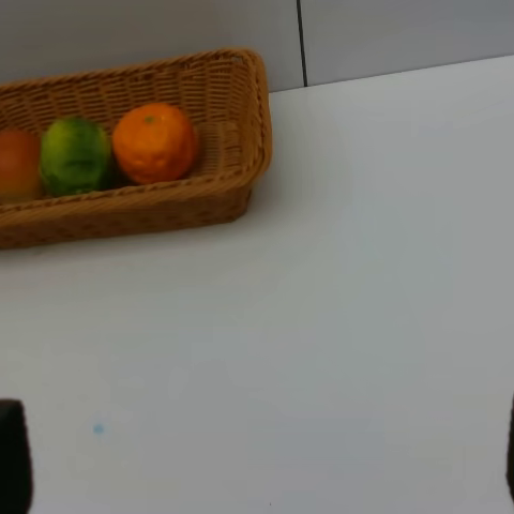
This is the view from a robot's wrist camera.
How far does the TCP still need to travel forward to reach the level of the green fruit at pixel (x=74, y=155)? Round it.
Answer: ~16 inches.
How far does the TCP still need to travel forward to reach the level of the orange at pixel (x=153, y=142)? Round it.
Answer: ~17 inches.
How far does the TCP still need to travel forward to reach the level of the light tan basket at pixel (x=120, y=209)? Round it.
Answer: ~15 inches.
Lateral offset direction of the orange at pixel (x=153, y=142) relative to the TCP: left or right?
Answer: Left.
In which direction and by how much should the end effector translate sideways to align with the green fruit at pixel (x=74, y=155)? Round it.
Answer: Left 6 inches.
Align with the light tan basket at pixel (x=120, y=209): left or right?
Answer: Left.
